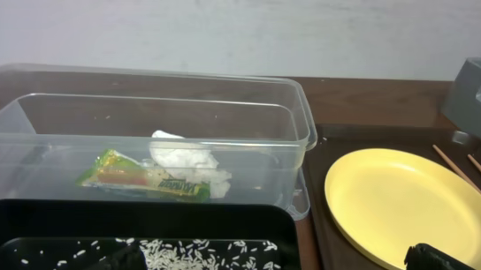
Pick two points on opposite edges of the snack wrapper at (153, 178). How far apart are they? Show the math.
True size ≈ 10.0 cm
Opposite edges: (93, 166), (210, 190)
Size in pixels = √((210 − 93)² + (190 − 166)²) = 119 px
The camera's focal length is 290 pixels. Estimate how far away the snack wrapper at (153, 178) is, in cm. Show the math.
Distance = focal length × true size / size in pixels = 290 × 10.0 / 119 = 24.4 cm
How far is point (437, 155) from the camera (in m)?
0.413
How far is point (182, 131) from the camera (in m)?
0.363
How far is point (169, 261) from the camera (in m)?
0.247
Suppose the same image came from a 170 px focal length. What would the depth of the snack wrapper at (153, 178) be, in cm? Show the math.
Distance = focal length × true size / size in pixels = 170 × 10.0 / 119 = 14.3 cm
